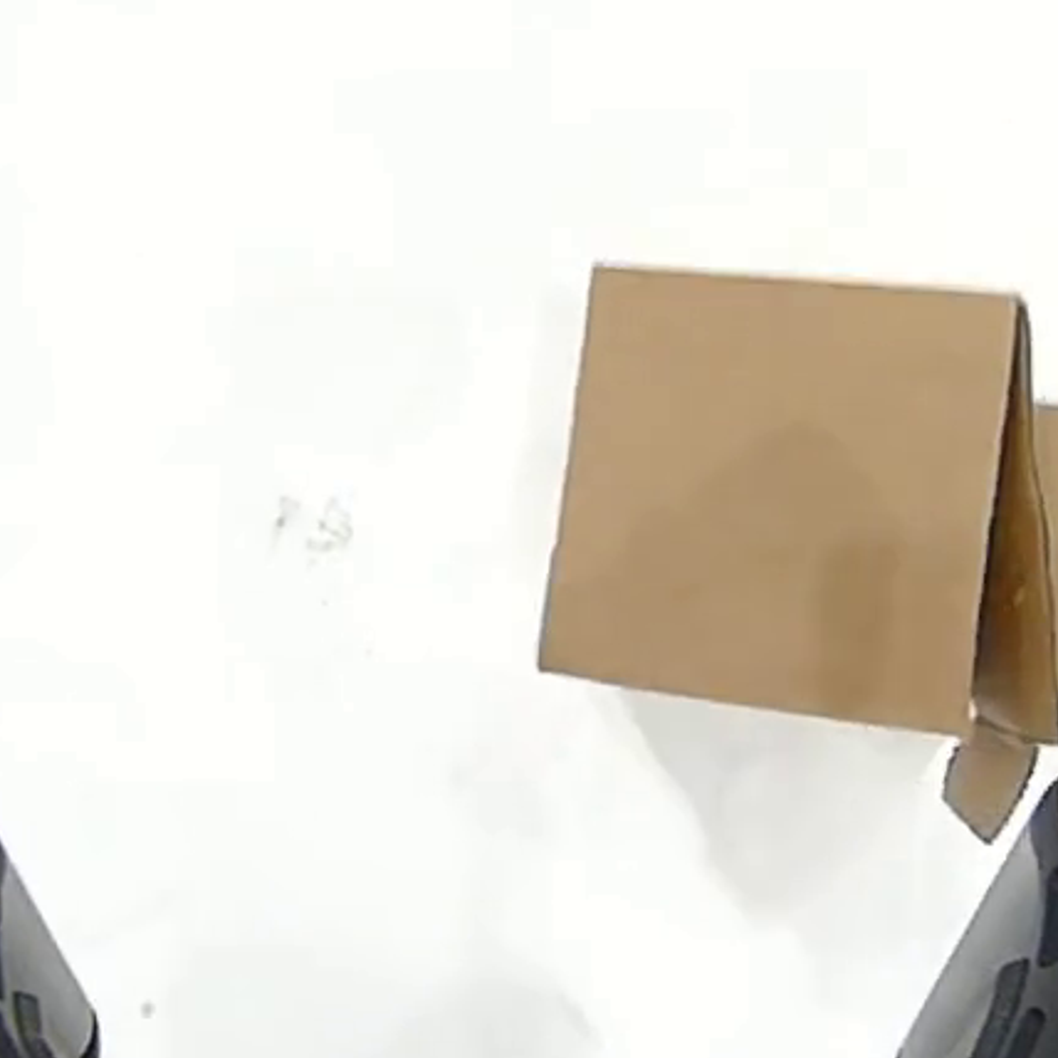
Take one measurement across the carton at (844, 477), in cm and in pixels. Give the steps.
Actual size ≈ 7.9 cm
Edges: (811, 715), (872, 282)
Apparent size = sqrt((872 - 811)^2 + (715 - 282)^2) = 437 px
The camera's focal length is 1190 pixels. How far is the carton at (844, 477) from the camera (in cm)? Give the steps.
Distance from the camera = focal length * actual size / apparent size = 1190 * 7.9 / 437 = 21.5 cm
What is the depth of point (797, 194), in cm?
31.0
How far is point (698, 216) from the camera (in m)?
0.315
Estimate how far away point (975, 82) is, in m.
0.302
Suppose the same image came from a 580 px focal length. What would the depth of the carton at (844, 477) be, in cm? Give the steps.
Distance from the camera = focal length * actual size / apparent size = 580 * 7.9 / 437 = 10.5 cm
